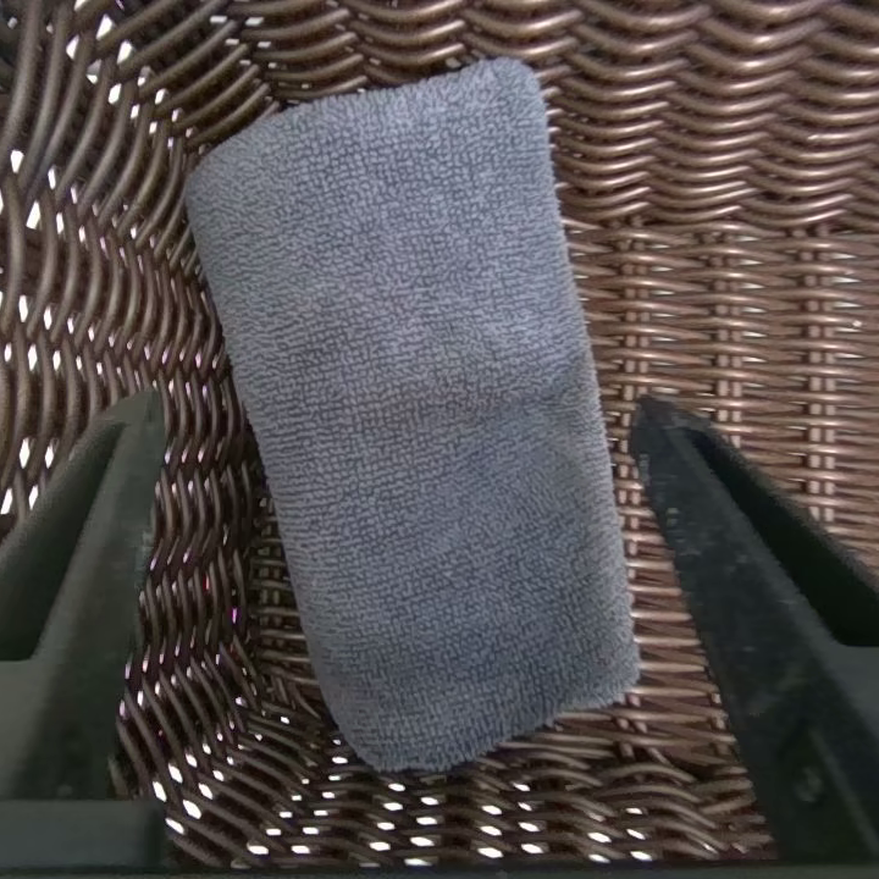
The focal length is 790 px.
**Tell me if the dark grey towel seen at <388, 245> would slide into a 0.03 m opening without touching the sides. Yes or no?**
No

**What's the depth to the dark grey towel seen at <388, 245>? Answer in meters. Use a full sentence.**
The estimated depth of the dark grey towel seen at <388, 245> from the camera is 0.130 m.

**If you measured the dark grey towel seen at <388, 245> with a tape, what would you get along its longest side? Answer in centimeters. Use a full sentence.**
Physically, the dark grey towel seen at <388, 245> is about 11.7 cm in length.

